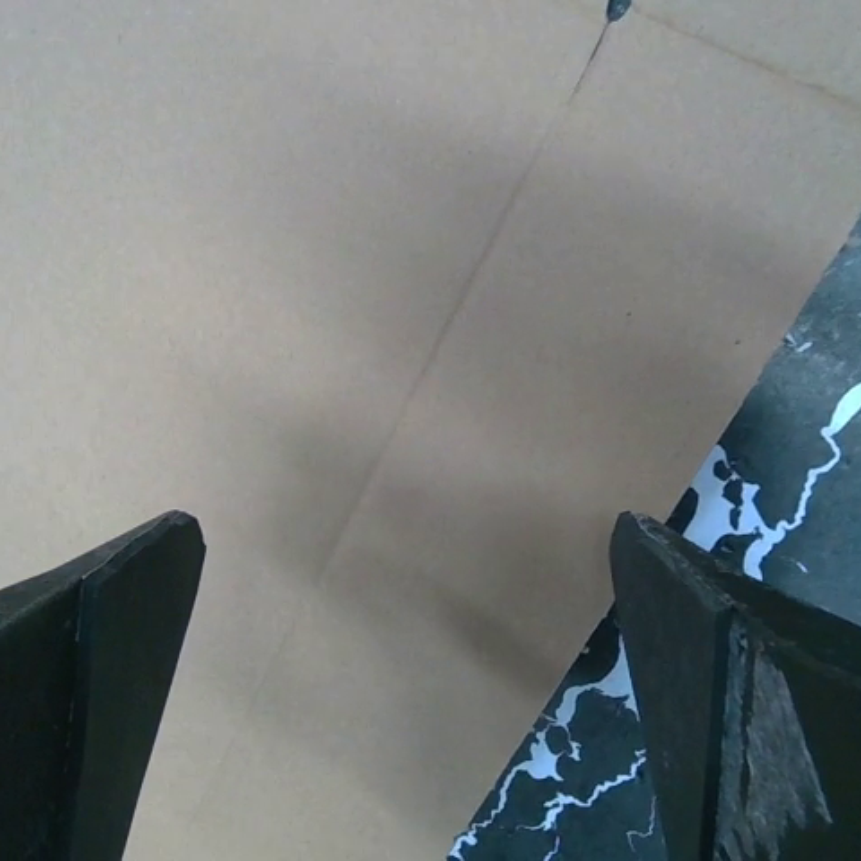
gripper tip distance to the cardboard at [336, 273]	6.5cm.
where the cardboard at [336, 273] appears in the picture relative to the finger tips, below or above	Above.
